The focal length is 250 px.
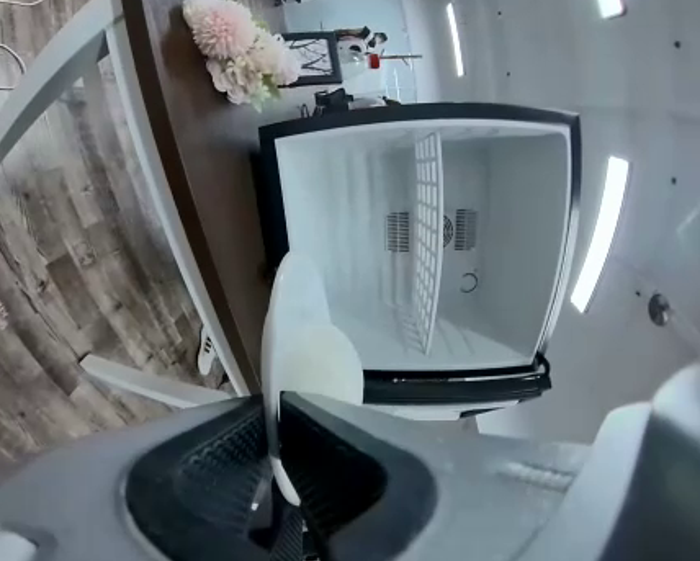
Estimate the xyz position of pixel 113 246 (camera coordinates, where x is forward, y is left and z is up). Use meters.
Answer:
(0.672, 0.903, 0.135)

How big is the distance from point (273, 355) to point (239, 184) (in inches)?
10.61

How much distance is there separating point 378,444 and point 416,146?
1.518 feet

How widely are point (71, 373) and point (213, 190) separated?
0.92 metres

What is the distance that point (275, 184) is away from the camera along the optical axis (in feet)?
1.04

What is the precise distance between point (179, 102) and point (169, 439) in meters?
0.26

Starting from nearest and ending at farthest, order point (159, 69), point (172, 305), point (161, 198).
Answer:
point (159, 69) < point (161, 198) < point (172, 305)

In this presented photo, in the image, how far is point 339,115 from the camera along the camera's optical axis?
11.25 inches

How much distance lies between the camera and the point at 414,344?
0.48 meters

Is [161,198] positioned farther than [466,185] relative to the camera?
No

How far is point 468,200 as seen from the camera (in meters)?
0.53

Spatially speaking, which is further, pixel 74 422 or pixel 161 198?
pixel 74 422

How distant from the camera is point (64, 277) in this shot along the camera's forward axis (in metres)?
0.47

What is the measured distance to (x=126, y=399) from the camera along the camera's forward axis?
0.71 meters

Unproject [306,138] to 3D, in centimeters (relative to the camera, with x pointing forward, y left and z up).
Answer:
(29.7, 5.0, 18.9)

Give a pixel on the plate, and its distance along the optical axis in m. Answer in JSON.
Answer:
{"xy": [300, 344], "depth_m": 0.136}

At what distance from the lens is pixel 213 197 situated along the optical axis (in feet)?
0.74

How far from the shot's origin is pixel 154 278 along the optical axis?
907 mm
